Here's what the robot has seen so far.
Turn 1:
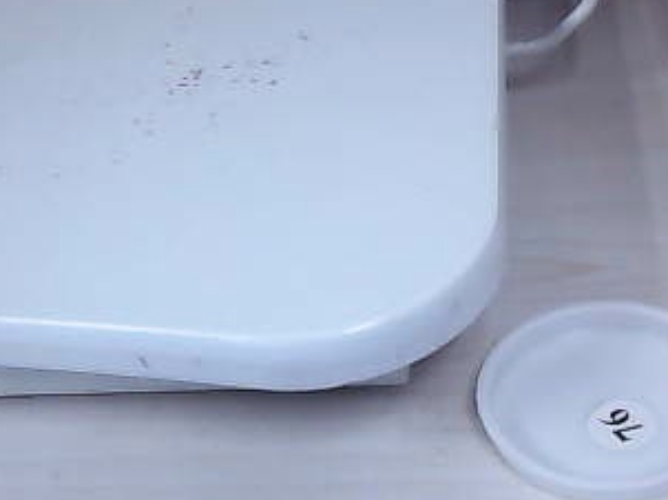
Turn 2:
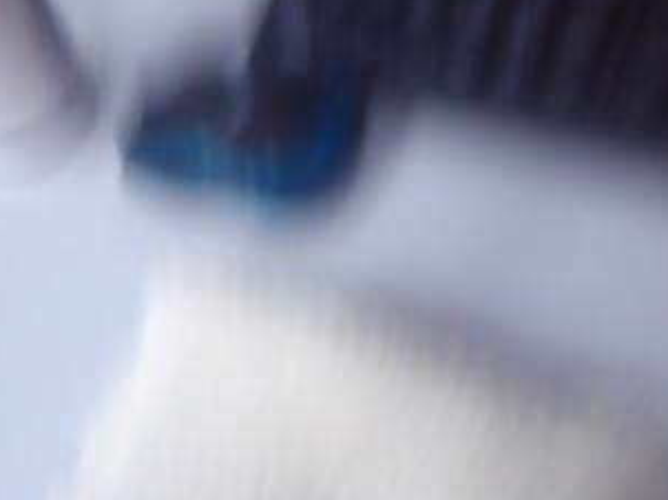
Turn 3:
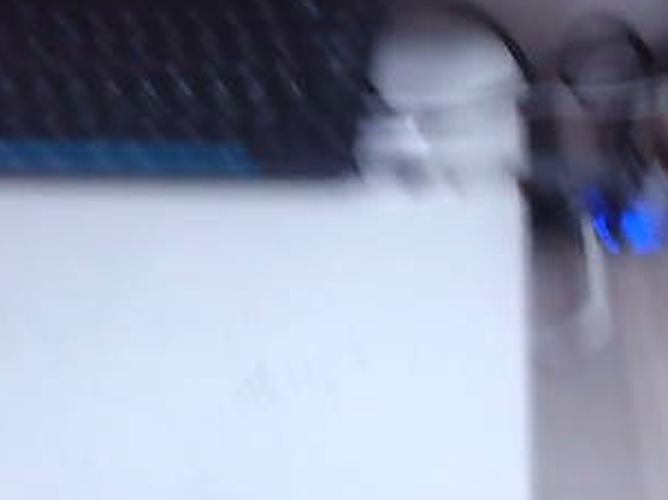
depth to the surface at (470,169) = 485 millimetres
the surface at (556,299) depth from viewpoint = 477 millimetres
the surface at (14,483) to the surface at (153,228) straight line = 159 millimetres
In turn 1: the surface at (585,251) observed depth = 322 millimetres
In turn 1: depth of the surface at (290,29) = 354 millimetres
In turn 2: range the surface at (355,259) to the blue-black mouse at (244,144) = 53 millimetres
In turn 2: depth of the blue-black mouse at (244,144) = 339 millimetres
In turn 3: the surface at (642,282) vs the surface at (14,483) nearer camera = The surface at (14,483)
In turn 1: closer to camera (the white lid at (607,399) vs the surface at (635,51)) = The white lid at (607,399)
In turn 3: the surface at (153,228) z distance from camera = 471 millimetres
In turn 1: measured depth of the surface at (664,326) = 289 millimetres
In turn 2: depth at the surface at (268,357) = 271 millimetres
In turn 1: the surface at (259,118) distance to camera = 312 millimetres
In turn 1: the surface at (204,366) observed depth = 242 millimetres
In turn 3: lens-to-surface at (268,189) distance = 488 millimetres
